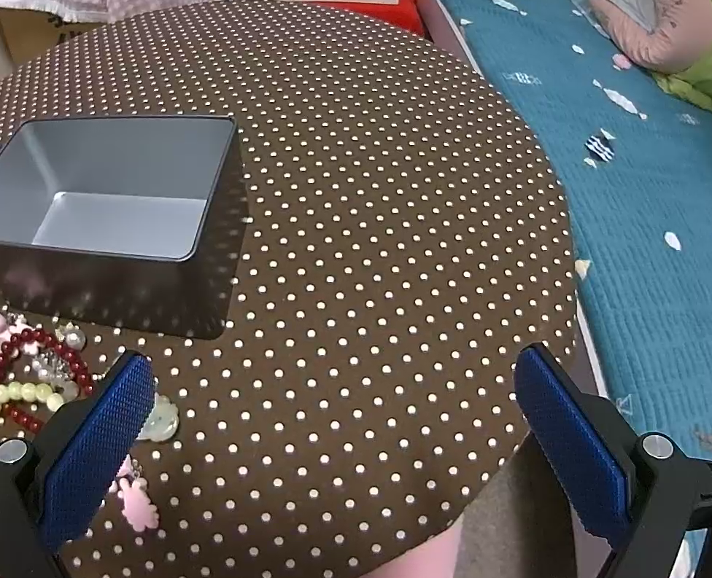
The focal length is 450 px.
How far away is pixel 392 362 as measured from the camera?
0.23m

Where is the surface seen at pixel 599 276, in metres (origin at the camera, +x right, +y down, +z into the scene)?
(0.376, -0.009, 0.626)

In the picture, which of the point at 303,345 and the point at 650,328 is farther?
the point at 650,328

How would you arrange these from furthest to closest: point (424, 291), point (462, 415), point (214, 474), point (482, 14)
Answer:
point (482, 14), point (424, 291), point (462, 415), point (214, 474)

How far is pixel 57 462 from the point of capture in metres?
0.06

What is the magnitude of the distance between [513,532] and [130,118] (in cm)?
90.7

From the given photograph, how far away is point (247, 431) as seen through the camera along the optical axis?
7.85 inches

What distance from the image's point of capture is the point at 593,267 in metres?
0.64

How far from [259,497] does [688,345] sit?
671mm

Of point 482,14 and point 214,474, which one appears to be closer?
point 214,474

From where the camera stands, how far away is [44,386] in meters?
0.18

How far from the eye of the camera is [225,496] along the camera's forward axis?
18.2cm

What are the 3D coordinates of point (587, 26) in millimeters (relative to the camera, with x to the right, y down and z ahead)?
(796, -841, 1173)

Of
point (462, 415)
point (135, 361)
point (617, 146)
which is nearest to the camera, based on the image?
point (135, 361)

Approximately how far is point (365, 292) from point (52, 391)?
17.5cm

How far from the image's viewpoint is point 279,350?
0.22 meters

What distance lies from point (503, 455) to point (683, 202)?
851 mm

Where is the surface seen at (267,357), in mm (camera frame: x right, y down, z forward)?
(-44, 35, 221)

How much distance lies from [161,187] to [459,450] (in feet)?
0.74

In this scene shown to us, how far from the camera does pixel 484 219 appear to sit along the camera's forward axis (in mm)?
281

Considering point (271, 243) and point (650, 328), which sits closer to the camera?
point (271, 243)

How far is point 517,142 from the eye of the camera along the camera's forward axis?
326 mm

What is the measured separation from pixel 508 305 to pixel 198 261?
0.550 feet
